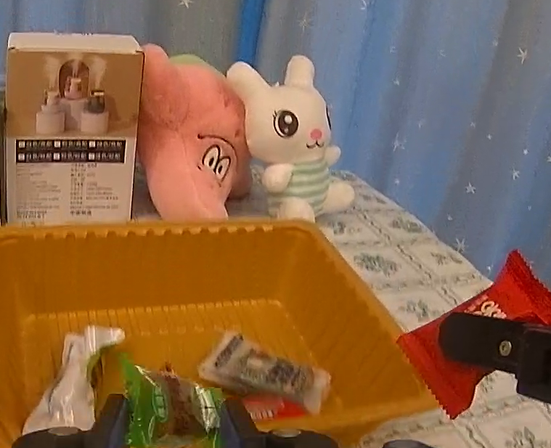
Q1. Please report the distance between the lens and pixel (502, 118). Answer in a sentence.
A1. It's roughly 0.908 m from the lens.

Q2. Could you work out the distance between pixel (176, 62) and pixel (502, 118)? Answer in a sentence.
A2. It comes to 0.610 m.

Q3. camera to pixel (91, 348) distance pls
Tell me briefly.
A3. About 0.332 m from the camera.

Q4. Order pixel (176, 62) and pixel (28, 14) by distance to the camera: which is closest? Answer in a sentence.
A4. That would be pixel (176, 62).

Q5. What depth would a depth sensor at the camera report for pixel (287, 235)? Tell me briefly.
A5. 0.455 m.

Q6. Does the camera see pixel (10, 201) from a shorter distance than pixel (62, 295)?
A6. no

